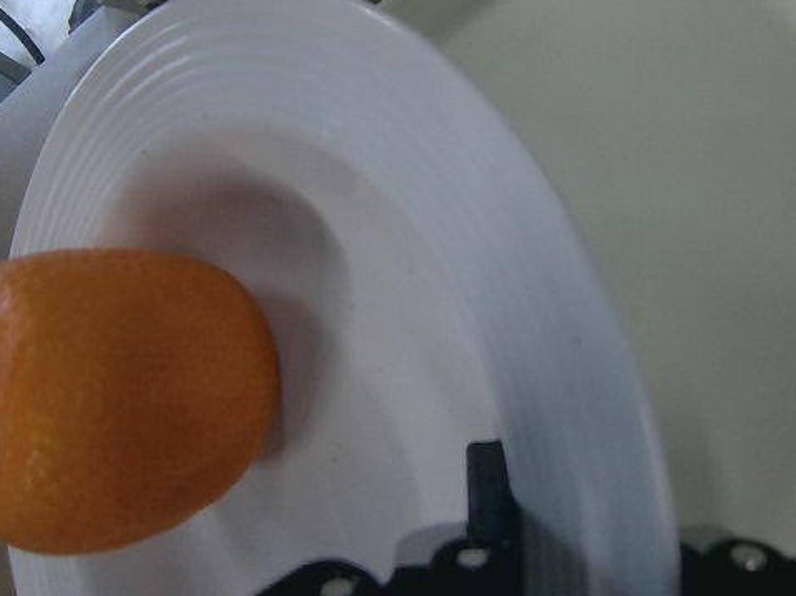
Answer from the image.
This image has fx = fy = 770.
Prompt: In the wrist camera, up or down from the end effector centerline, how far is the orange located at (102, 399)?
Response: 0.8 in up

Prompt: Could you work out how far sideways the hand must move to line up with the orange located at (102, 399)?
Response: 3.4 in to the left

